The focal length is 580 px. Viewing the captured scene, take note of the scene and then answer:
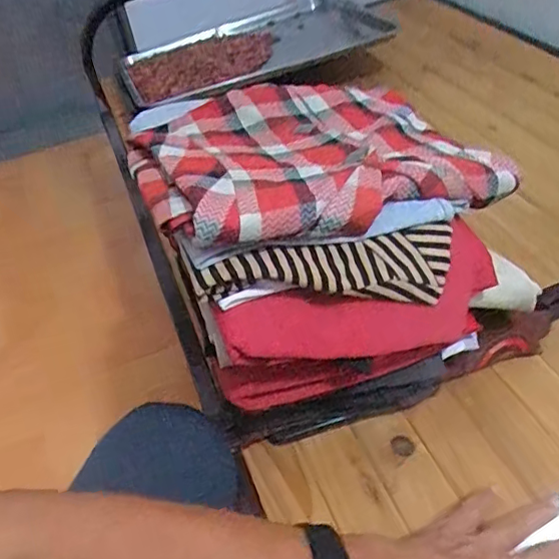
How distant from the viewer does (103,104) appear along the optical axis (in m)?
1.661

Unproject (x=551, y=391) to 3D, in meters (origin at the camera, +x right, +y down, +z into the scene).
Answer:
(0.262, 0.108, 0.559)

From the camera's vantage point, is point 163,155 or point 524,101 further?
point 524,101

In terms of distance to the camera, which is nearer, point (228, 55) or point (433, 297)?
point (433, 297)

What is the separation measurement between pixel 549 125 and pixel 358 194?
0.776 meters

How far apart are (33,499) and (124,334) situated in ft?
3.054

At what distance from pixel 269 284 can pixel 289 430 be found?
17.7cm

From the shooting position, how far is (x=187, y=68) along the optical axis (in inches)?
44.78

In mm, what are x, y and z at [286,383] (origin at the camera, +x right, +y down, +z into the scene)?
(5, 80, 445)

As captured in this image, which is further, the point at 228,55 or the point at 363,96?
the point at 228,55

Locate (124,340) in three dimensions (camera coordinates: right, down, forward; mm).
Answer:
(-319, 125, 1196)

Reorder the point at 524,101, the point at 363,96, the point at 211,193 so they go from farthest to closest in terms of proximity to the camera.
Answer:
the point at 524,101 → the point at 363,96 → the point at 211,193

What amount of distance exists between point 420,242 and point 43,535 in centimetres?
30.3

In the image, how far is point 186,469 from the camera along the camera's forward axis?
0.522 m

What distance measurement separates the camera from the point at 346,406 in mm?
500

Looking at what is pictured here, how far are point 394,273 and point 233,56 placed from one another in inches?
34.24

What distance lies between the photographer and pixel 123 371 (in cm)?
120.4

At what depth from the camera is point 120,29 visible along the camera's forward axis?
4.573 ft

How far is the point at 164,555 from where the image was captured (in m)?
0.286

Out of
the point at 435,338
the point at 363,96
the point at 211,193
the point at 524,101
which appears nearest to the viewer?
the point at 211,193

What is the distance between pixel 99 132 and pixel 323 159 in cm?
135.2

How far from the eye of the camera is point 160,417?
1.639 feet

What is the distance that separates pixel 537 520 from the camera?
42.9cm
